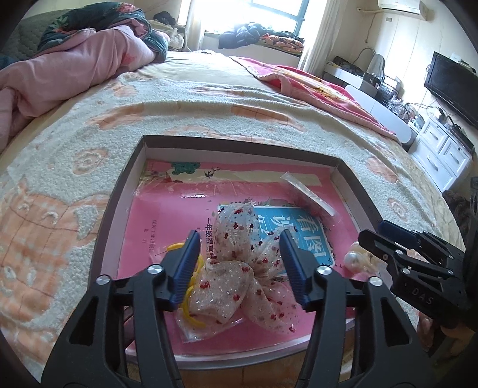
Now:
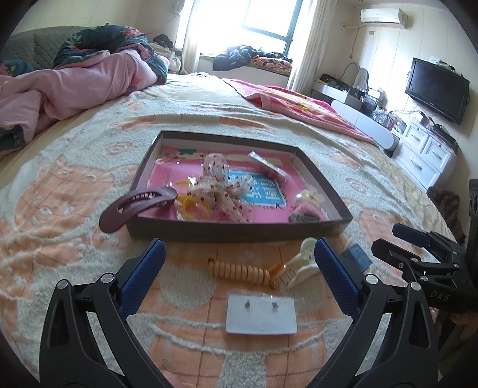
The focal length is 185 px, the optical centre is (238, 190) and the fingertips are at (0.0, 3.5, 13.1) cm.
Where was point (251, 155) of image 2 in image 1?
[284, 176]
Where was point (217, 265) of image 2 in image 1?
out of view
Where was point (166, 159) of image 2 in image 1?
[153, 184]
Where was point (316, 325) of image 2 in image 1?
out of view
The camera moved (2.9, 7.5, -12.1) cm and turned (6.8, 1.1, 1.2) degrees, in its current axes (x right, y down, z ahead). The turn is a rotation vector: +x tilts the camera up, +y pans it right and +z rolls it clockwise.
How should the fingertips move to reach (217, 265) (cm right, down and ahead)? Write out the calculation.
Same point in image 1: out of view, so can't triangulate
Estimated depth ≈ 16.7 cm
Right of the camera ≈ -2.0 cm
Down from the camera ≈ 7.3 cm
Offset = (right, down, depth) − fingertips = (-2.0, 7.3, 16.7) − (0.0, 3.5, 13.1) = (-2.0, 3.8, 3.6) cm
Is that point where the fingertips would close? no
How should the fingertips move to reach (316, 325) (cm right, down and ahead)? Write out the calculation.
Same point in image 1: out of view, so can't triangulate
Estimated depth ≈ 13.5 cm
Right of the camera ≈ 7.8 cm
Down from the camera ≈ 13.5 cm
Offset = (right, down, depth) − fingertips = (7.8, 13.5, 13.5) − (0.0, 3.5, 13.1) = (7.8, 10.0, 0.4) cm
Is that point where the fingertips would close? no
